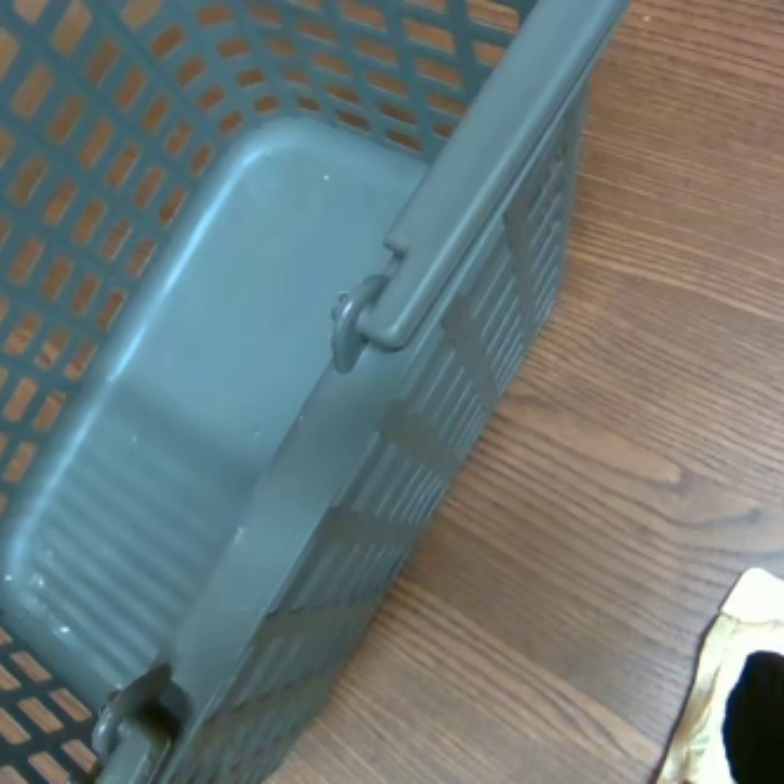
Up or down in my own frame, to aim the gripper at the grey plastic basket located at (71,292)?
Down.
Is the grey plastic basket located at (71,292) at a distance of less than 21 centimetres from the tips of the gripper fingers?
No.
